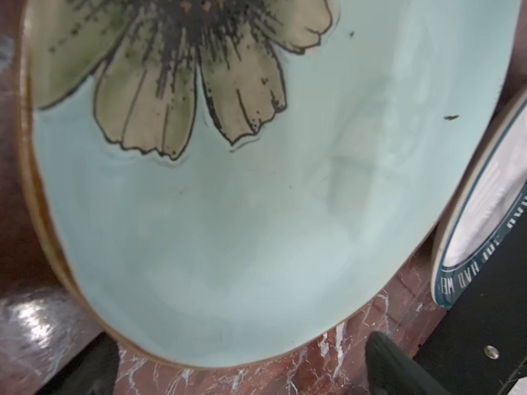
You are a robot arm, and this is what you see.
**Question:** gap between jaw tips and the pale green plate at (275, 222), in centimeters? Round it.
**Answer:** 5cm

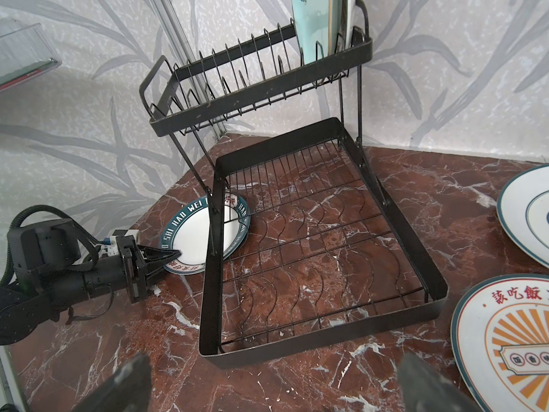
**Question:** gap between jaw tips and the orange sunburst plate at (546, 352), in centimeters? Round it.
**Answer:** 33cm

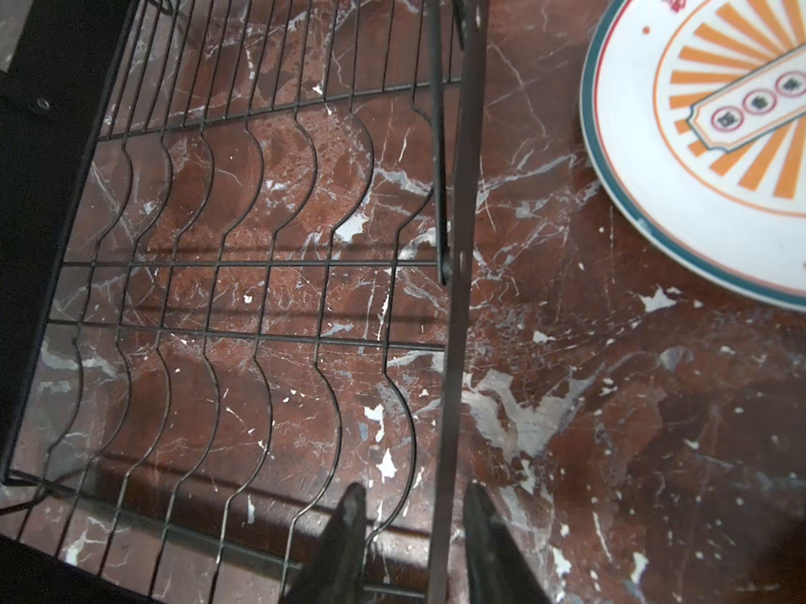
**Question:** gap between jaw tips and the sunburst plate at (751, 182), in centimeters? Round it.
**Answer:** 18cm

